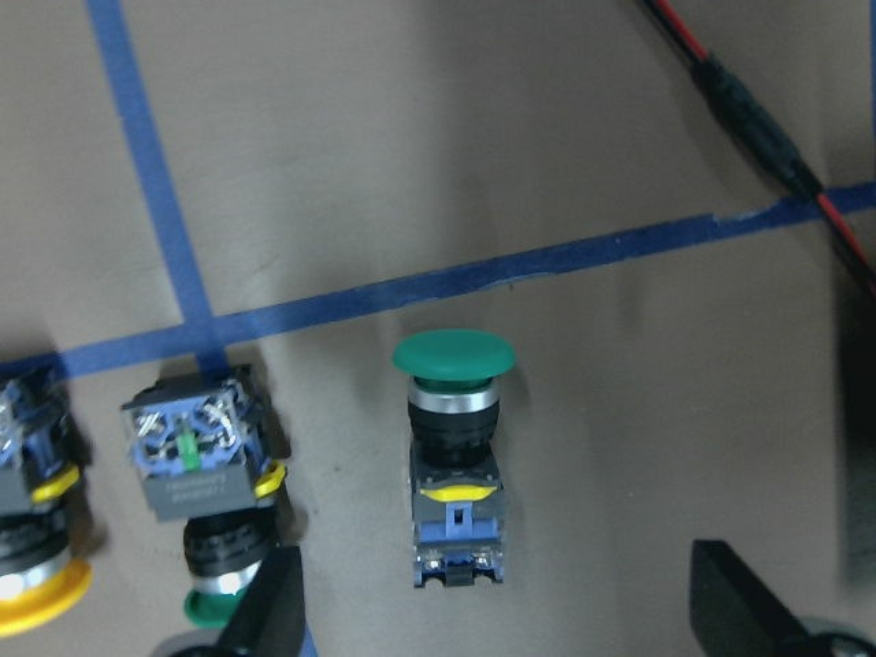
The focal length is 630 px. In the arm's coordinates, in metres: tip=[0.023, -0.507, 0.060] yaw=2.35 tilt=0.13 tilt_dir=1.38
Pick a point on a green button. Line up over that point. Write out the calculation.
Green button: at (452, 355)
Spot straight below the gripper: (475, 495)
Error right in the image: about -0.005 m
Error up in the image: about 0.043 m
Image right, in the arm's axes = (cos(yaw), sin(yaw)) = (cos(2.35), sin(2.35)) = (-0.703, 0.711)
Image up, in the arm's axes = (-sin(yaw), cos(yaw)) = (-0.711, -0.703)
Move = error right * image right + error up * image up = -0.005 * (-0.703, 0.711) + 0.043 * (-0.711, -0.703) = (-0.027, -0.034) m
Target = tip + move = (0.023, -0.507) + (-0.027, -0.034) = (-0.004, -0.541) m
Distance to move = sqrt((-0.027)^2 + (-0.034)^2) = 0.043 m
Already lined up (within 0.02 m)? 0.043 >= 0.02, so no
